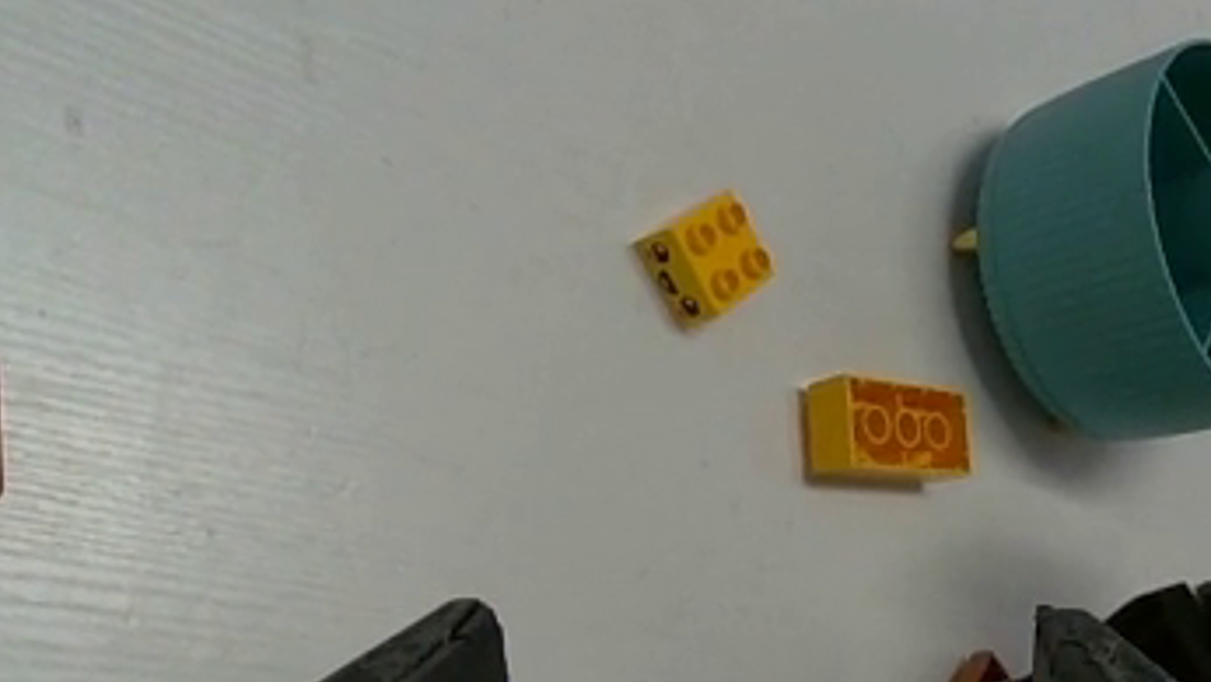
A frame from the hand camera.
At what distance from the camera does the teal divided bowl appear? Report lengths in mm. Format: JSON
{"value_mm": 523}

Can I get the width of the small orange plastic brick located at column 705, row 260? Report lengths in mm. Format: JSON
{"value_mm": 35}

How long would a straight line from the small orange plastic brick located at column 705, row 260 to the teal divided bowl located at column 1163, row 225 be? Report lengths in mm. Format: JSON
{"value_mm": 194}

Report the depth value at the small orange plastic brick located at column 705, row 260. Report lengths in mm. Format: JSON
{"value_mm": 429}

